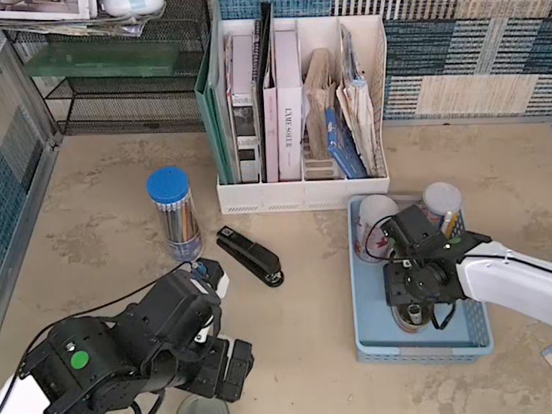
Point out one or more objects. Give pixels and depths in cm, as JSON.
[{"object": "white file organizer box", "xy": [304, 104], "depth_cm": 95.7}, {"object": "green folder", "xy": [212, 85], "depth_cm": 84.9}, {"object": "black wire shelf rack", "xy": [128, 75], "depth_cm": 94.2}, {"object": "pink book", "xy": [284, 142], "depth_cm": 101.3}]
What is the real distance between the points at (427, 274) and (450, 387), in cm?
28.3
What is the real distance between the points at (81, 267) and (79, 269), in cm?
0.8
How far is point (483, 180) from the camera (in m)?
1.133
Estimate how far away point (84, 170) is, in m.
1.161
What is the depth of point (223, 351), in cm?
60.9
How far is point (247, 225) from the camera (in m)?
1.062
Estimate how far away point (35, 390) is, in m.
0.448
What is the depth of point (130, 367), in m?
0.469
